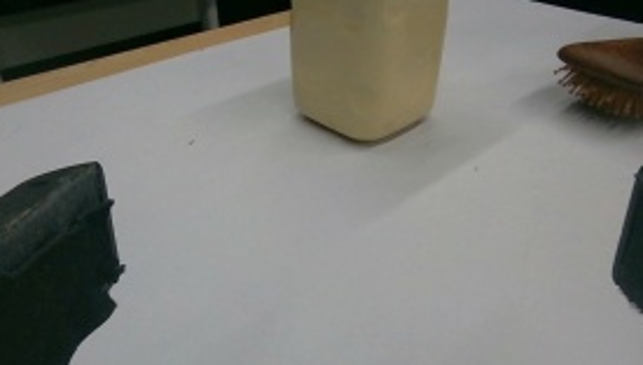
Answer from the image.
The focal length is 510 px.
Looking through the camera, the cream square cup at [368, 31] is about 0.29 metres away.
Depth comparison of the brown wooden hairbrush at [639, 66] and the surface at [183, 19]: the farther is the surface at [183, 19].
The range from the camera to the surface at [634, 50] is 0.37 metres.
Of the surface at [634, 73] and the surface at [377, 237], the one in front from the camera's view is the surface at [377, 237].
The straight-line distance between the cream square cup at [368, 31] and the brown wooden hairbrush at [639, 66] is 0.20 metres.
In this image, the depth of the surface at [330, 153] is roughly 0.33 metres.
Weighing the surface at [300, 113] against the surface at [492, 214] for camera distance, the nearer is the surface at [492, 214].
